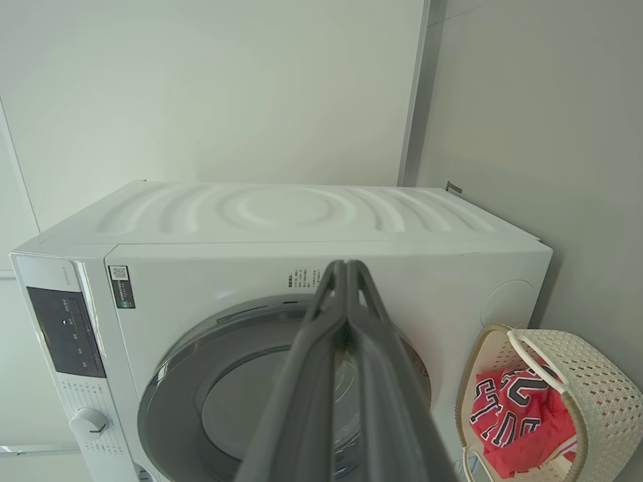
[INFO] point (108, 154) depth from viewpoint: 0.952 metres
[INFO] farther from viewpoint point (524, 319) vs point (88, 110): Point (88, 110)
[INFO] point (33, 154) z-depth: 0.927 metres
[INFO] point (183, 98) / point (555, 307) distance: 1.000 metres
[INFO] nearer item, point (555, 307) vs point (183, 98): Point (555, 307)
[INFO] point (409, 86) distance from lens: 0.956 metres
